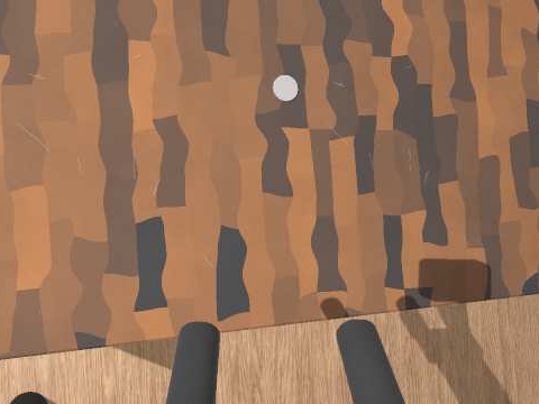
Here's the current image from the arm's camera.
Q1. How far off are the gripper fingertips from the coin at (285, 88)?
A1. The gap is 26.1 centimetres.

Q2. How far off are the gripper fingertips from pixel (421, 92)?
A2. The gap is 32.5 centimetres.

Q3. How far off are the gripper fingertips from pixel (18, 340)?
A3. The gap is 23.8 centimetres.

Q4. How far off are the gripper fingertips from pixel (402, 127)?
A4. The gap is 29.9 centimetres.

